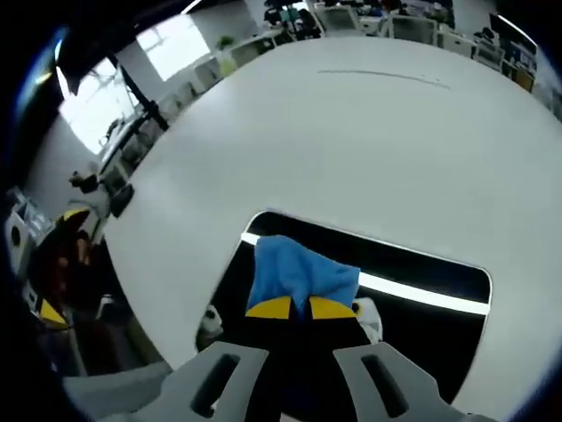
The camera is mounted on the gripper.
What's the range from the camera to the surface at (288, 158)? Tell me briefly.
Looks like 216mm.

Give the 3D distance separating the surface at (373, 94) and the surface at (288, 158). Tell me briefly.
I'd say 194mm.

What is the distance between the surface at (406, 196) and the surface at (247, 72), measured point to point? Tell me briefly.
Around 685mm.

